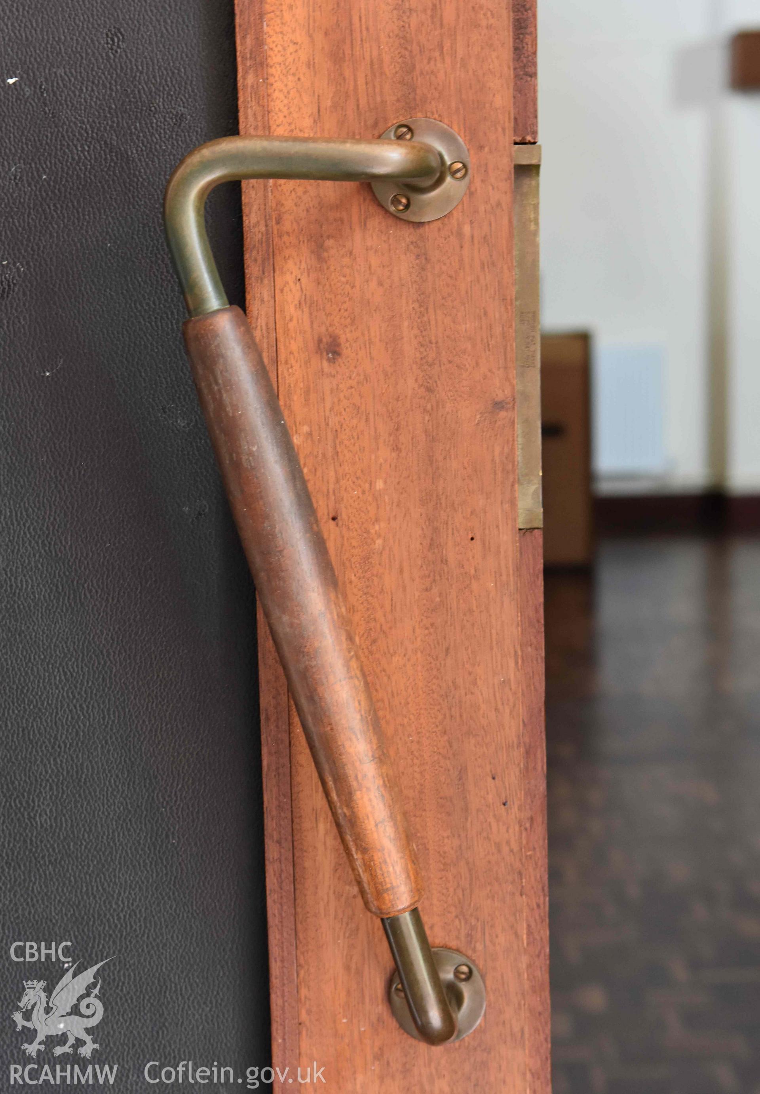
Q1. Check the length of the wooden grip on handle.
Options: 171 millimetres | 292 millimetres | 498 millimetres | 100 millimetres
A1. 292 millimetres

